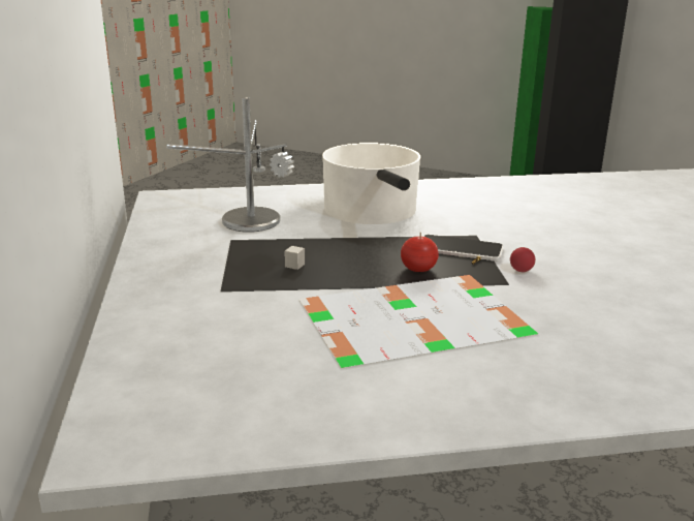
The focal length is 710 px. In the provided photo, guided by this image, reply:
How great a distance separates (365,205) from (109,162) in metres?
0.528

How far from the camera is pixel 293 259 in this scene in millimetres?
1201

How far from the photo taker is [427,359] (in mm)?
949

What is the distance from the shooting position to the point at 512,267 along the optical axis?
120.4 centimetres

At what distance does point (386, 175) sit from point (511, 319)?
387 mm

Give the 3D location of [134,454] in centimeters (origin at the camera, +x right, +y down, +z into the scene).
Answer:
(-22.9, 20.9, 76.4)

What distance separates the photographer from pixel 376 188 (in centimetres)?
138.3

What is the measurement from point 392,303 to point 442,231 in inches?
13.24

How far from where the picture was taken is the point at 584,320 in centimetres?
105.2

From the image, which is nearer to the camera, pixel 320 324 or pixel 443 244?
pixel 320 324

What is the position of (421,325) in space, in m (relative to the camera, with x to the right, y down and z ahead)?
(0.109, 0.094, 1.032)

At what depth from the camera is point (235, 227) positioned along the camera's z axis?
1.368m

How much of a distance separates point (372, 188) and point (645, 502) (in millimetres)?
1084

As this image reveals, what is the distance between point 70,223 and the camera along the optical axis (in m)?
1.066

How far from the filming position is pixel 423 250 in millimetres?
1169

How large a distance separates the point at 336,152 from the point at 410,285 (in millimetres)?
474

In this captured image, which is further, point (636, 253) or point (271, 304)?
point (636, 253)

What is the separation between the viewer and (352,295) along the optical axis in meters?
1.119

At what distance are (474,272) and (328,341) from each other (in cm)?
33.9

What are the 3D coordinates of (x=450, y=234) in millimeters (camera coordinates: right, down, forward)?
(201, -51, 1370)
